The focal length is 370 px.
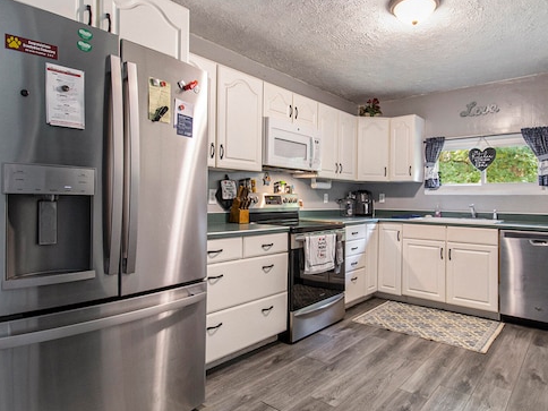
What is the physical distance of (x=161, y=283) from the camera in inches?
68.3

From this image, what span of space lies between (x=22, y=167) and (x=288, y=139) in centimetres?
217

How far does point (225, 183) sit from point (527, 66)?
9.71ft

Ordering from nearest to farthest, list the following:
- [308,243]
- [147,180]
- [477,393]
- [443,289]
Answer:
[147,180]
[477,393]
[308,243]
[443,289]

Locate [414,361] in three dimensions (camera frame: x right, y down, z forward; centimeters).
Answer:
(96, 106, 239)

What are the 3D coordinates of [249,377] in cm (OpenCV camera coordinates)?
(-14, 106, 225)

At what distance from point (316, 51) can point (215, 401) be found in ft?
8.99

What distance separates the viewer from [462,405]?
6.12 ft

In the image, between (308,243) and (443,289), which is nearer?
(308,243)

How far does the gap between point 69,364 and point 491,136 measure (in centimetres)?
413

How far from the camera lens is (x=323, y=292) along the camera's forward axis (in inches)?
118

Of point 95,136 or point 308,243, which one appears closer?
point 95,136

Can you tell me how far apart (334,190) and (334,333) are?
1.95m

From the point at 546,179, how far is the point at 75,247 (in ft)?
12.7

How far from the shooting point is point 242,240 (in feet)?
7.97

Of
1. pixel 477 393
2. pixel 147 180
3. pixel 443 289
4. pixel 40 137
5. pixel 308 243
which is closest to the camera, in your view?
pixel 40 137

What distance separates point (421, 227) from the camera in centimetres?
354

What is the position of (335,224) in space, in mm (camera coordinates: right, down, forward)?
(537, 167, 3111)

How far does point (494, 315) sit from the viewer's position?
3150 mm

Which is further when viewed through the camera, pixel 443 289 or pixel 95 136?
pixel 443 289

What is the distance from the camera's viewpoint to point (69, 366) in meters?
1.45

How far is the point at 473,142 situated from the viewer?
3929mm

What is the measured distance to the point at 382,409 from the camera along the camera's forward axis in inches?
73.7
